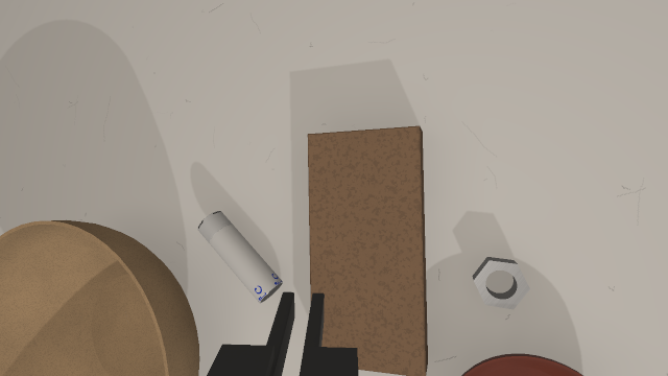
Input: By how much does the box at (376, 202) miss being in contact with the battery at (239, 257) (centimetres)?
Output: 3 centimeters.
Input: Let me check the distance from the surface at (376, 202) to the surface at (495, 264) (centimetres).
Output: 8 centimeters.
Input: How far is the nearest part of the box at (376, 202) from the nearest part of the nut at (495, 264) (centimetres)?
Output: 3 centimeters.
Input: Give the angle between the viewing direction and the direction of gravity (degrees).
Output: 18 degrees.
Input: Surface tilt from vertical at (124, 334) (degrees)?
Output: 90 degrees.
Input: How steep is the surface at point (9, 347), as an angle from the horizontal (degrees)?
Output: 61 degrees.
